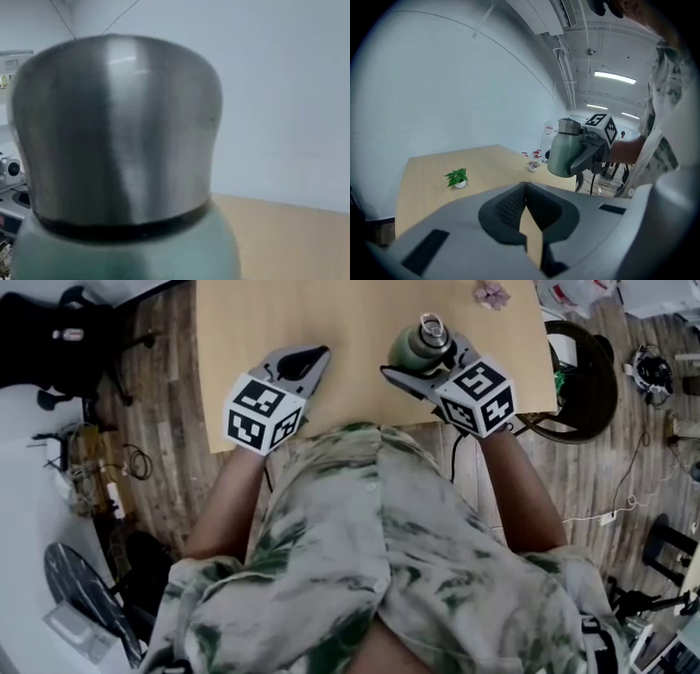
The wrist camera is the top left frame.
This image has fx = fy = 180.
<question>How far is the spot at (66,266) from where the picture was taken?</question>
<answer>5.8cm</answer>
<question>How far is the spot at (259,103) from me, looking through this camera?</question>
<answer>88.5cm</answer>
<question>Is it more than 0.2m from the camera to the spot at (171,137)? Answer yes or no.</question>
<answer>no</answer>
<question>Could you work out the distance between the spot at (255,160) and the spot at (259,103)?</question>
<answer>27.1cm</answer>
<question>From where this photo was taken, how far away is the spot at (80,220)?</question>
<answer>7.1cm</answer>
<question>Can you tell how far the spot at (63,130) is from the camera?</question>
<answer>6.5cm</answer>
